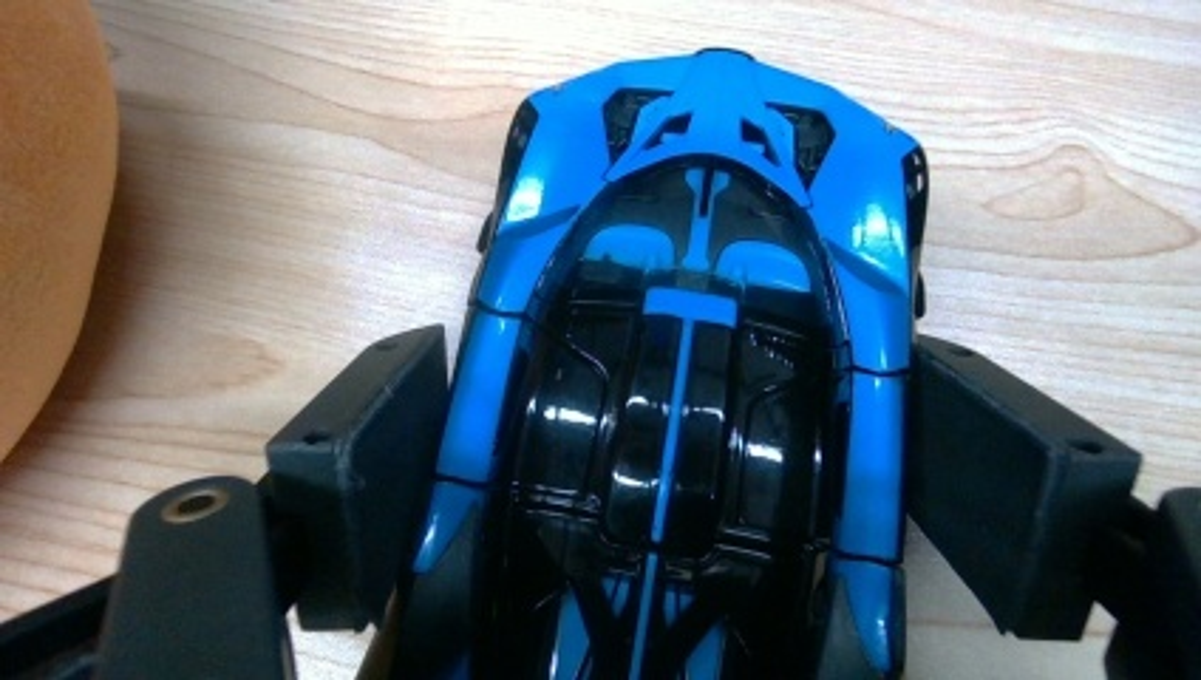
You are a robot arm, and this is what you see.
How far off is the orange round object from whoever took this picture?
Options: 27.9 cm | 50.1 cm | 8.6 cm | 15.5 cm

8.6 cm

